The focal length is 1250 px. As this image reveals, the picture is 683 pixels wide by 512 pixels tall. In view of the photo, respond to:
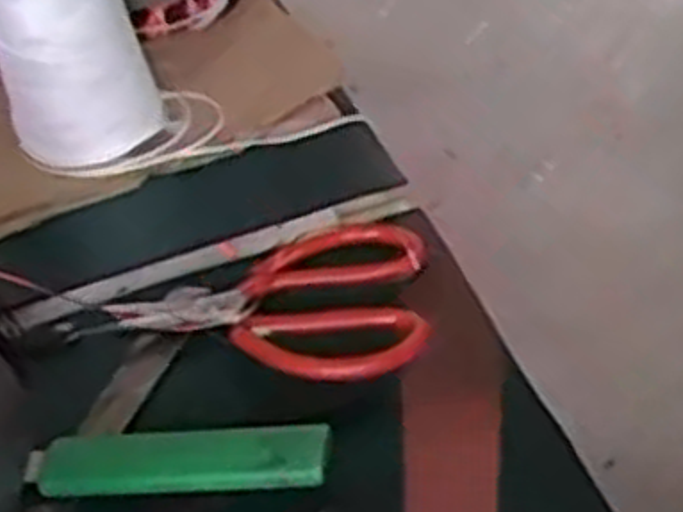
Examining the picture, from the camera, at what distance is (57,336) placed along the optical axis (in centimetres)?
58.3

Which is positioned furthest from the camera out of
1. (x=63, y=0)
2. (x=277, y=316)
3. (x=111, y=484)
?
(x=63, y=0)

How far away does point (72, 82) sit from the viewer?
648 millimetres

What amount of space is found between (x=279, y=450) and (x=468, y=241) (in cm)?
111.9

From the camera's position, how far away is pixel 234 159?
2.200 ft

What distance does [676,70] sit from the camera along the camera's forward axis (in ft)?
6.22

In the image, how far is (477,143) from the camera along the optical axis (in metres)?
1.87

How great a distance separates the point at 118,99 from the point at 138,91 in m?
0.01

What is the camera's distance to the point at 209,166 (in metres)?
0.67

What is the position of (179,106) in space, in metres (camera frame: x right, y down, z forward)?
(-0.088, -0.082, 0.692)

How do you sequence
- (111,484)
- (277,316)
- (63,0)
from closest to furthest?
1. (111,484)
2. (277,316)
3. (63,0)

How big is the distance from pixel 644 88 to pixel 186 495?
4.983ft

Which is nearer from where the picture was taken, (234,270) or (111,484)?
(111,484)

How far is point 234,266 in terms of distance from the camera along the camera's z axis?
23.71 inches

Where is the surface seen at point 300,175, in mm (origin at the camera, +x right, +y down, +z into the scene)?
(-22, -43, 667)

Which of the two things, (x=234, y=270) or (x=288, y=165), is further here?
(x=288, y=165)

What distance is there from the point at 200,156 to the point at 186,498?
0.23 m

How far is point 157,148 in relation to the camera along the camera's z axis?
26.73 inches

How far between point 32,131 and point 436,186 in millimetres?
1169

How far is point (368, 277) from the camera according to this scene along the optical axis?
58.1 cm

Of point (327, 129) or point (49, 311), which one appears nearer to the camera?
point (49, 311)

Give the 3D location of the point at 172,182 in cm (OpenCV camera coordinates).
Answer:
(-8.8, -3.9, 66.5)

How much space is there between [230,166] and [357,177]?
0.221ft
